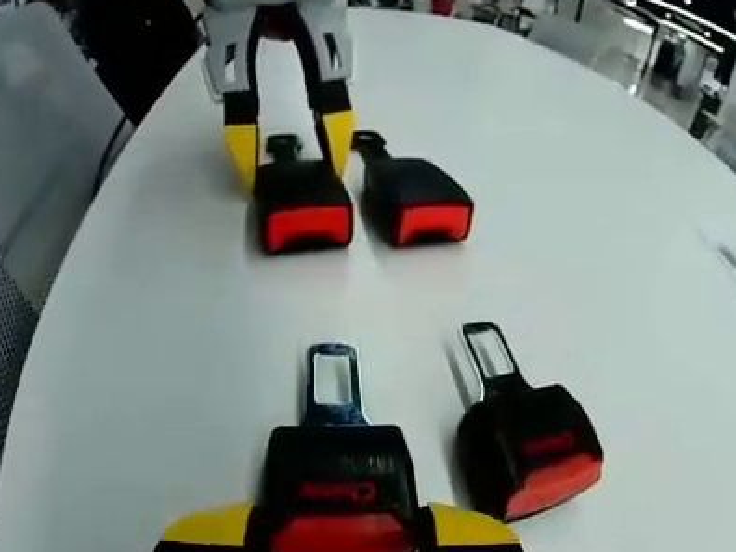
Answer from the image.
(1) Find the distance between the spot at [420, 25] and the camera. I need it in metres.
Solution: 1.002
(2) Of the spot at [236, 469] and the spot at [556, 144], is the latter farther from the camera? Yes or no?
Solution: Yes
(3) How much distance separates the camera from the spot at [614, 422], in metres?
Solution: 0.157
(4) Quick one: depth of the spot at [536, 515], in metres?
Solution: 0.125
